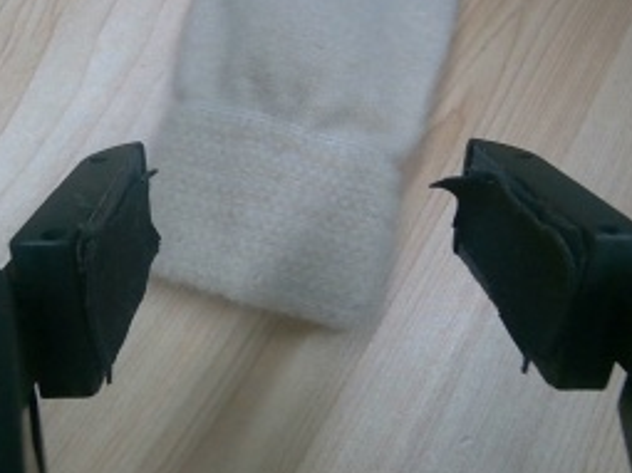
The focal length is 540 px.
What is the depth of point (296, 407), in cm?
15.2
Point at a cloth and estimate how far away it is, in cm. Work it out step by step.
Position in the image: (318, 28)
Endpoints: (180, 53), (425, 116)
Apparent size = √((425 − 180)² + (116 − 53)²) = 253 px
Real size ≈ 8.2 cm
Depth = focal length × real size / apparent size = 540 × 8.2 / 253 = 17.5 cm
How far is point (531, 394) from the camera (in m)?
0.158
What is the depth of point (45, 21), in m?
0.190
